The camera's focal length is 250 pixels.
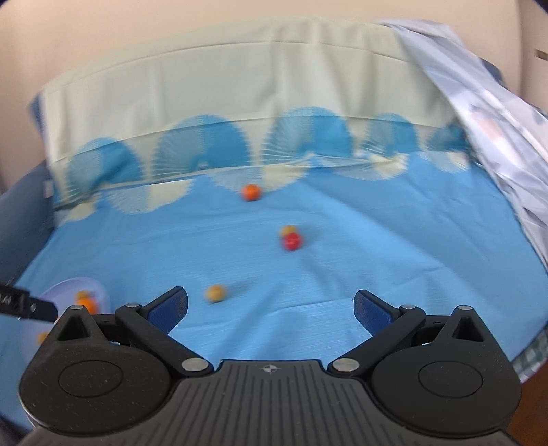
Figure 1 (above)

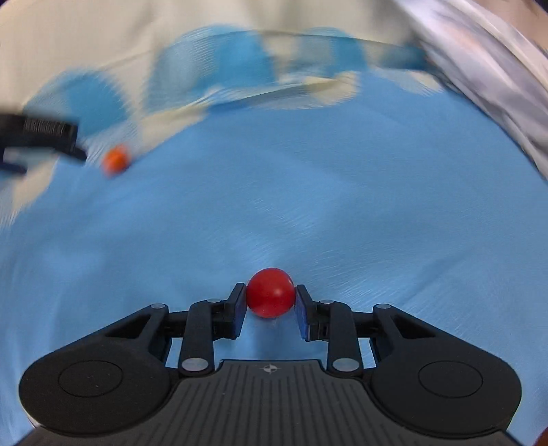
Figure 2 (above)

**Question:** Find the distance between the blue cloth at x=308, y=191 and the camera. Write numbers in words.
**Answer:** Twenty-two centimetres.

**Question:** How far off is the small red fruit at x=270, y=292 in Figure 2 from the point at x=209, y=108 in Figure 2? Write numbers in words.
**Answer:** Thirty-six centimetres.

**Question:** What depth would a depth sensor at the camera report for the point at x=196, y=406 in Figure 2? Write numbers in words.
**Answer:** Four centimetres.

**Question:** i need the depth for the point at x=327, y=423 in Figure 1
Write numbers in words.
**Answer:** Four centimetres.

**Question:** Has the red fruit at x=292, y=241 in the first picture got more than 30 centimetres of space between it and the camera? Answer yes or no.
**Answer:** Yes.

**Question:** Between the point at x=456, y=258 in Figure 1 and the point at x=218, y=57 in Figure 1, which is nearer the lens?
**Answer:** The point at x=456, y=258 in Figure 1.

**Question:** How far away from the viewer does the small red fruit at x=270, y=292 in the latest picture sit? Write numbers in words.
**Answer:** Thirteen centimetres.

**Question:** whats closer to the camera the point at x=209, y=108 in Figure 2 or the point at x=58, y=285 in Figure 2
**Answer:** The point at x=58, y=285 in Figure 2.

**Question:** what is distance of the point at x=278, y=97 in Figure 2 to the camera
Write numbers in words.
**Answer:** Forty centimetres.

